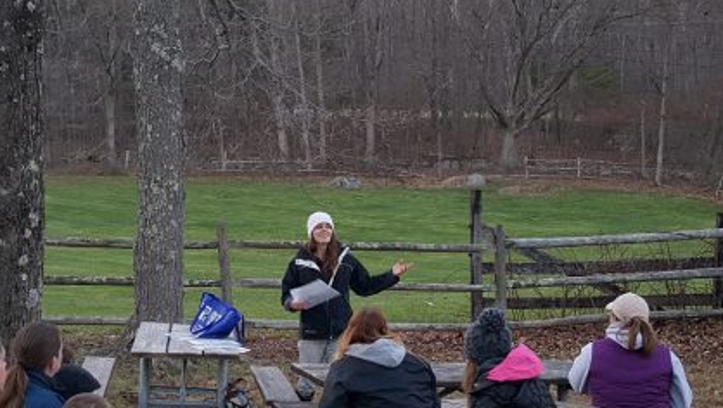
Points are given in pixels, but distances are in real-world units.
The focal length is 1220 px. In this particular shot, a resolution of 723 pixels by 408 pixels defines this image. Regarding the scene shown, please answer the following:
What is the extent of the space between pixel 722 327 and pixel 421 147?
43.6 m

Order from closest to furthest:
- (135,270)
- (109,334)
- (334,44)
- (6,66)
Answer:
(6,66) → (135,270) → (109,334) → (334,44)

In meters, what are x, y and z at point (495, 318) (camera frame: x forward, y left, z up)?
(5.28, -0.57, -0.49)

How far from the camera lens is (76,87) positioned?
190 feet

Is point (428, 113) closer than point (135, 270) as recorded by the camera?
No

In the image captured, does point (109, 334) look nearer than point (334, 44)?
Yes

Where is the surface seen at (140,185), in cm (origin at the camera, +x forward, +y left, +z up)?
(1067, 194, 16)

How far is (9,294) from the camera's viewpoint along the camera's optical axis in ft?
19.0

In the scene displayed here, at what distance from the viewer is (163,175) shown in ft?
35.0

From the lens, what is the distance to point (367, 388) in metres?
5.57

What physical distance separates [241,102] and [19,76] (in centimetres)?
4964

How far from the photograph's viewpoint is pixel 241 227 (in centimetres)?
3332

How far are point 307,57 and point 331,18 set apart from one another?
2.22 meters

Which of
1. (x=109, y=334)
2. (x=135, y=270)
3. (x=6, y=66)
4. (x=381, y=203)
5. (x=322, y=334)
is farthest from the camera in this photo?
(x=381, y=203)

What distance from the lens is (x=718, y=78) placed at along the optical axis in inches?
2337

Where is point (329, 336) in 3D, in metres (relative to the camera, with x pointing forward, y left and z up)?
(8.60, 0.23, -0.93)

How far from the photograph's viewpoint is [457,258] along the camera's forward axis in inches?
977

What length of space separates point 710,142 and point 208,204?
2343 centimetres

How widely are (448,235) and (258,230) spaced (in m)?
4.99

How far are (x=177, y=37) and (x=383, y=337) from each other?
5789 mm

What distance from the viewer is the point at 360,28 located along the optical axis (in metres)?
59.2

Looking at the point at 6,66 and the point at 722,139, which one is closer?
the point at 6,66

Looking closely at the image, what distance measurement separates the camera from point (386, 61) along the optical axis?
2405 inches
